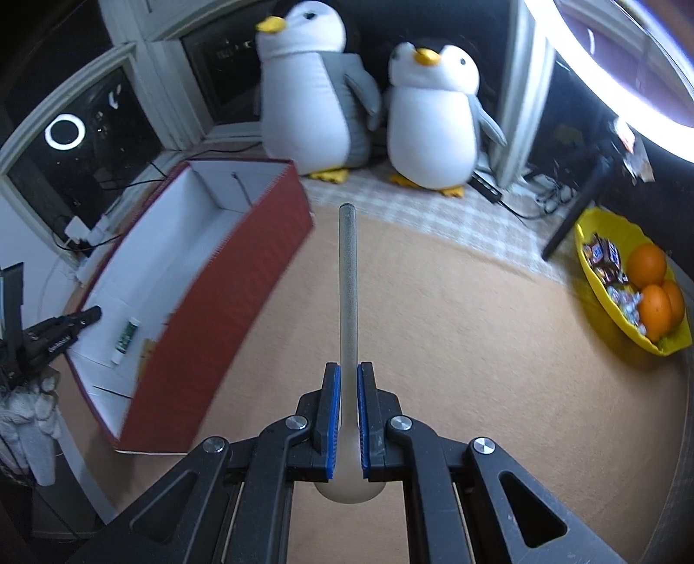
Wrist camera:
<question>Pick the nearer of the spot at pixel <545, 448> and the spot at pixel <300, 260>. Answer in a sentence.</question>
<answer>Weighing the spot at pixel <545, 448> against the spot at pixel <300, 260> for camera distance, the nearer is the spot at pixel <545, 448>.</answer>
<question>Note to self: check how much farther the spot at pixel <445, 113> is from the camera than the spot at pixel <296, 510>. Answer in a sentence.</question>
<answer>The camera's distance to the spot at pixel <445, 113> is greater than its distance to the spot at pixel <296, 510> by 0.050 m.</answer>
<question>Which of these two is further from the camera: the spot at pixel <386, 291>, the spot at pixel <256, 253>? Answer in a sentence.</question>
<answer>Of the spot at pixel <386, 291> and the spot at pixel <256, 253>, the one with the larger depth is the spot at pixel <386, 291>.</answer>
